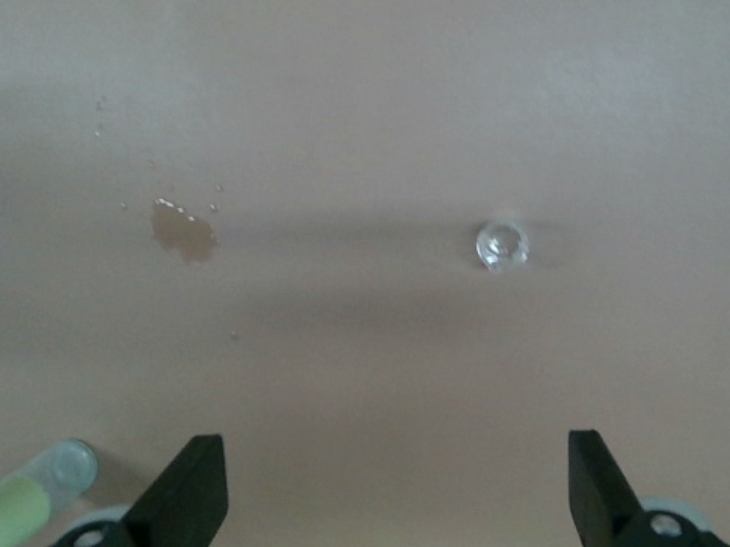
Which side of the spill, left or right in the camera view, faces away from the bottle at pixel x=20, y=498?
right
Suppose a haze effect is added that grows stronger toward the top of the picture; which of the bottle at pixel x=20, y=498 or the spill looks hazier?
the spill
Starting at the spill in the picture, which horizontal direction leads away from the bottle at pixel x=20, y=498, left or right?
right
Scanning the photo from top to bottom, do you reach the bottle at pixel x=20, y=498 before the spill?
no
